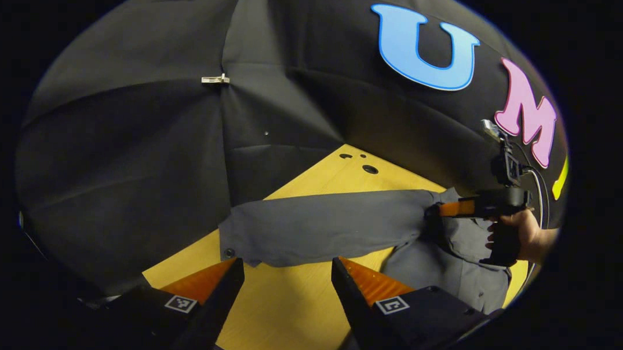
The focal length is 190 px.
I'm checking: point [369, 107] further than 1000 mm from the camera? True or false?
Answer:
false
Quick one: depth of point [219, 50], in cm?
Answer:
40.1 cm
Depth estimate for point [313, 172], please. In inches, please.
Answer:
20.5 in
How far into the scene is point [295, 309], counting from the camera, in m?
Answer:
0.178 m
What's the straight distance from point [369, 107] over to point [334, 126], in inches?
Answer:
6.9 in
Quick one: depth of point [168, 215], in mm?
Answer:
473 mm
